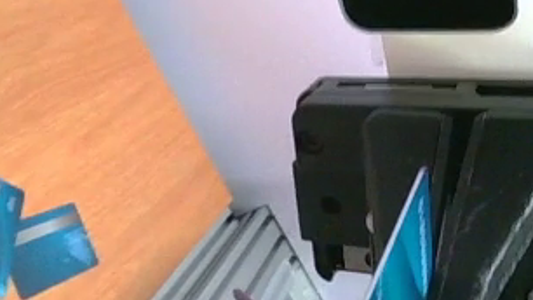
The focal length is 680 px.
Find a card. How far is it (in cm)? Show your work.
Pixel: (56, 250)
Endpoints: (33, 217), (60, 281)
Apparent span = √((60 - 33)² + (281 - 217)²) = 69 px
Real span ≈ 5.1 cm
Distance = focal length · real span / apparent span = 680 · 5.1 / 69 = 50.3 cm
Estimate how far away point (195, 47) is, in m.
0.755
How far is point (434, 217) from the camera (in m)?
0.143
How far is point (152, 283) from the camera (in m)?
0.591
